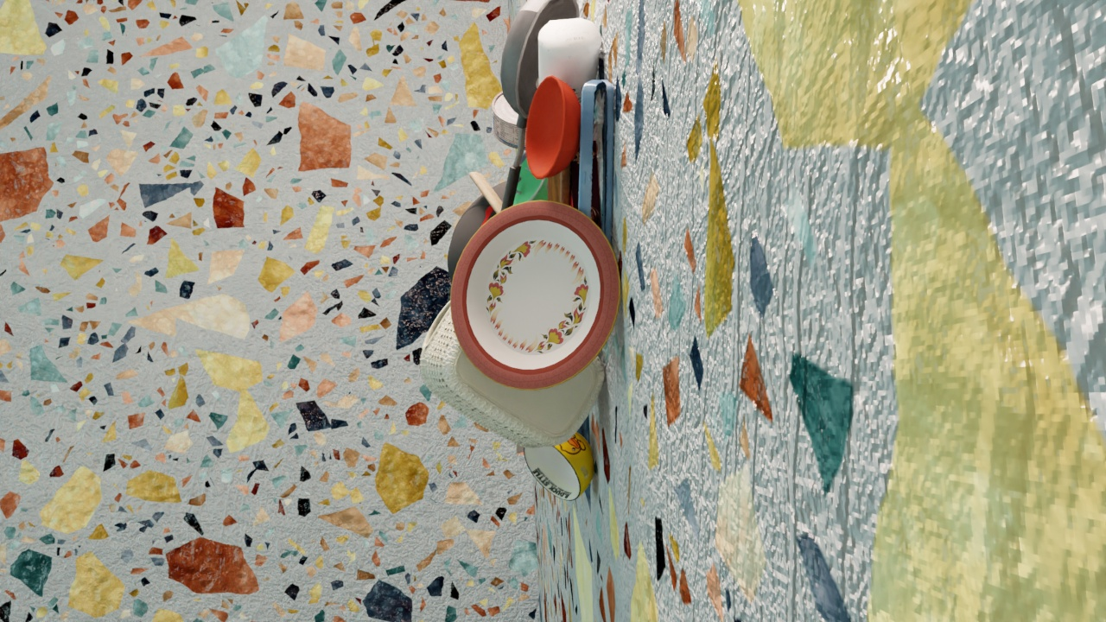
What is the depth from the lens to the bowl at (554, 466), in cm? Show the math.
Opposite edges: (528, 467), (591, 449)
Actual size parallel to the image plane ≈ 10.2 cm
Size in the image = sqrt((591 - 528)^2 + (467 - 449)^2) = 66 px
Focal length ≈ 790 px
Distance from the camera = focal length * actual size / size in the image = 790 * 10.2 / 66 = 122.1 cm
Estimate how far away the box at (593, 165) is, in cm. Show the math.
Opposite edges: (608, 81), (605, 234)
Actual size parallel to the image plane ≈ 18.4 cm
Size in the image = sqrt((608 - 605)^2 + (234 - 81)^2) = 153 px
Distance from the camera = focal length * actual size / size in the image = 790 * 18.4 / 153 = 95.0 cm
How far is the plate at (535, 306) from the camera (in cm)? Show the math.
Opposite edges: (535, 200), (535, 389)
Actual size parallel to the image plane ≈ 22.8 cm
Size in the image = 389 - 200 = 189 px
Distance from the camera = focal length * actual size / size in the image = 790 * 22.8 / 189 = 95.3 cm
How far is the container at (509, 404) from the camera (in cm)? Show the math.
Opposite edges: (421, 348), (592, 408)
Actual size parallel to the image plane ≈ 24.7 cm
Size in the image = sqrt((592 - 421)^2 + (408 - 348)^2) = 181 px
Distance from the camera = focal length * actual size / size in the image = 790 * 24.7 / 181 = 107.8 cm
